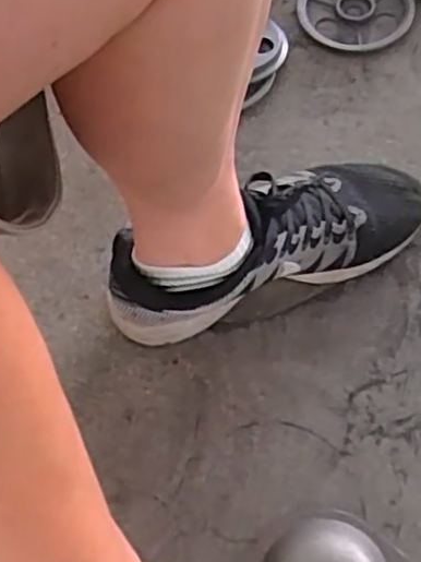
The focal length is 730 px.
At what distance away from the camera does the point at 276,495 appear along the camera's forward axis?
591 millimetres

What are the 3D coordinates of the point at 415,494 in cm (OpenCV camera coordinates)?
(16.2, 16.8, 58.1)

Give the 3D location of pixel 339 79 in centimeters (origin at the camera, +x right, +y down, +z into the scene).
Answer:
(13.5, -21.2, 74.8)

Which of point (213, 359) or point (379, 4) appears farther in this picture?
point (379, 4)

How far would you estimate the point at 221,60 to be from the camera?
32.1cm

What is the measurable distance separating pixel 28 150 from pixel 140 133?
0.09 meters

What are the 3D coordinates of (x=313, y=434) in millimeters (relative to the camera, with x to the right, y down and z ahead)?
(86, 126, 609)

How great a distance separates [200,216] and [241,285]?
84 millimetres

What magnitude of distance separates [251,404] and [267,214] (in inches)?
6.63

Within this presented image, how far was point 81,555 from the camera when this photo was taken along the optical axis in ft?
1.00

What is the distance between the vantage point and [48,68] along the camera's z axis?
280mm

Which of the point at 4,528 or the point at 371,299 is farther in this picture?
the point at 371,299

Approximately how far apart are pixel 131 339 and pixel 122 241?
0.357ft

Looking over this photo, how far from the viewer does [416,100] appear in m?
0.73

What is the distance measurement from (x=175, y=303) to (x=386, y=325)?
19.1 cm

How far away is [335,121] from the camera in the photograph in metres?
0.73

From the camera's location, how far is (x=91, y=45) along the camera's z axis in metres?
0.28

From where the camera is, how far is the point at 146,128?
1.137ft

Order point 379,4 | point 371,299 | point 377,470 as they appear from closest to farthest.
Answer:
1. point 377,470
2. point 371,299
3. point 379,4

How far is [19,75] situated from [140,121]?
0.242 feet

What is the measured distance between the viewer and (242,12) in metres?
0.30

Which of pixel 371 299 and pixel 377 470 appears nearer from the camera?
pixel 377 470

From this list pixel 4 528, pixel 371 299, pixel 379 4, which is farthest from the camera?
pixel 379 4
